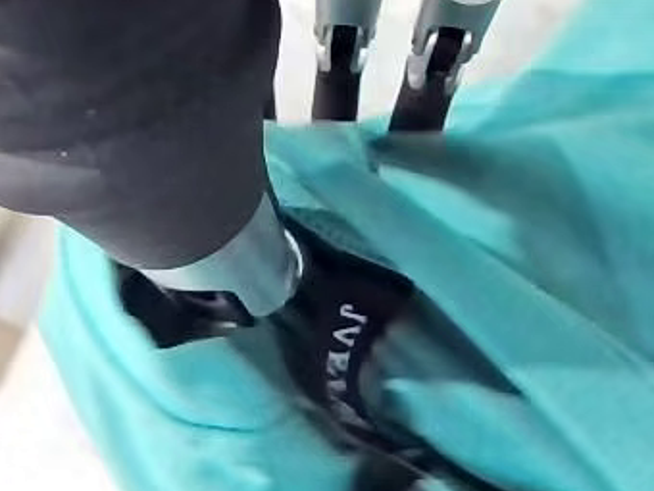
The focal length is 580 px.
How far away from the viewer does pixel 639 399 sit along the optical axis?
0.102 m

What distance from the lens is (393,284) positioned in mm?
106

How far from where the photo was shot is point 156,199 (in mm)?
63

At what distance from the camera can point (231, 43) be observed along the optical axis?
5.6cm

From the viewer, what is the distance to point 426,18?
0.119 m

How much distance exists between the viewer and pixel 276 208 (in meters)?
0.095

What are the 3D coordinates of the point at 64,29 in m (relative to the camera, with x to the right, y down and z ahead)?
(-0.021, -0.017, 0.044)

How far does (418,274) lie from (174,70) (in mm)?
66

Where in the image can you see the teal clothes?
[591, 249]

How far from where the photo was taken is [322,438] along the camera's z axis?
10.2 cm

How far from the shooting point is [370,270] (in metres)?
0.106

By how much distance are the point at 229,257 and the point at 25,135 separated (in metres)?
0.036

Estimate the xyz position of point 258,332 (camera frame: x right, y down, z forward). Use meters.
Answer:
(-0.012, 0.015, 0.101)
